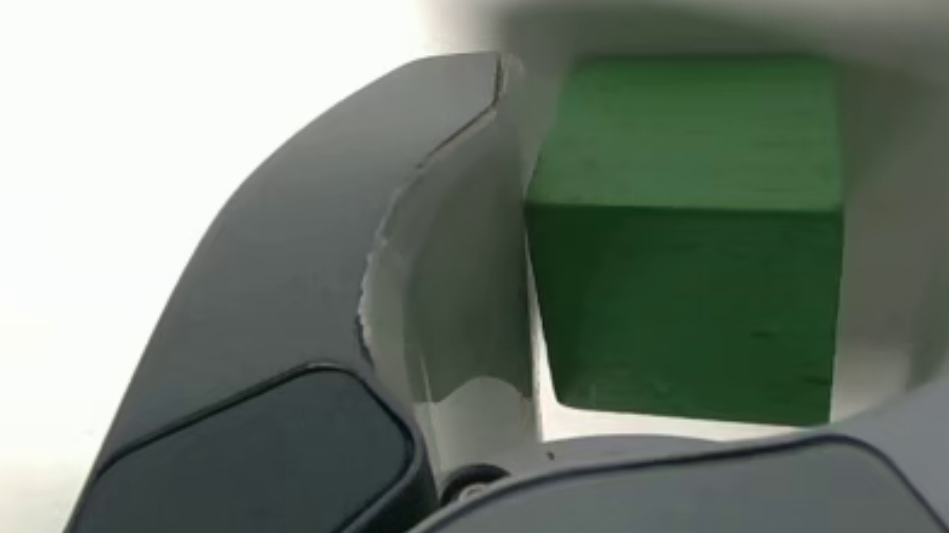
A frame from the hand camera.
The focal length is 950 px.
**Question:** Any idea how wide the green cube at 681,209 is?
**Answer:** About 4 centimetres

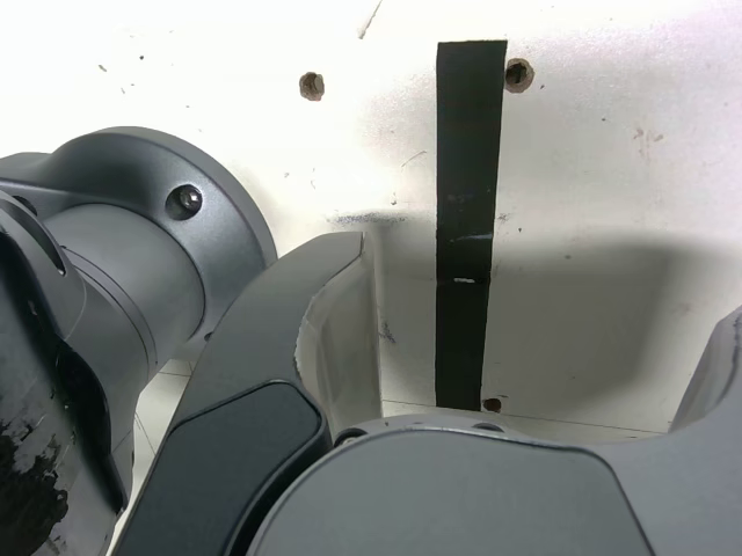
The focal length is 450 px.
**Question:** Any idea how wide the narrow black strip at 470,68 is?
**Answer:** About 2 centimetres

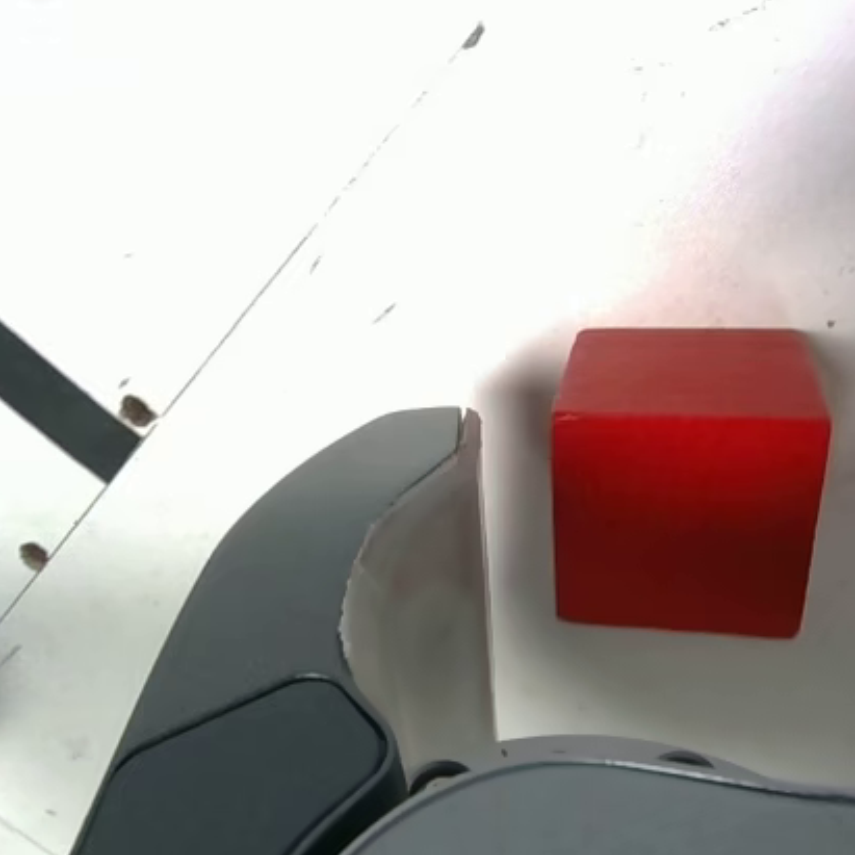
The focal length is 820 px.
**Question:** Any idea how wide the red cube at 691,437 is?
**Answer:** About 4 centimetres

